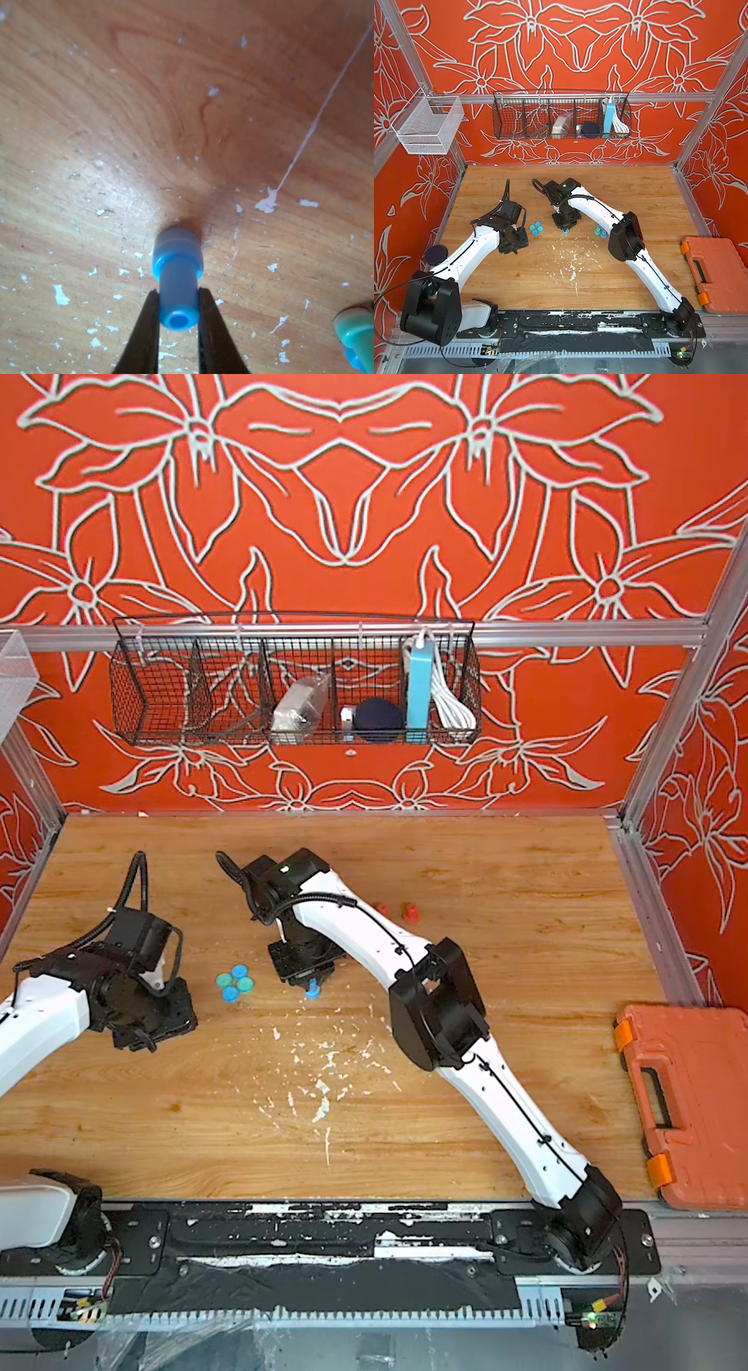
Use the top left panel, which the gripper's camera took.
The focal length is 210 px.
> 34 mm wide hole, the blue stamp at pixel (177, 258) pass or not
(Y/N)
Y
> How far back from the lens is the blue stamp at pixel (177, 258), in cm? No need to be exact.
10 cm
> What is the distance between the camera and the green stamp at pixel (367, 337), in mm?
130 mm
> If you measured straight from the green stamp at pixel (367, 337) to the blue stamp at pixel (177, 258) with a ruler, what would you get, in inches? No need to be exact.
5 in
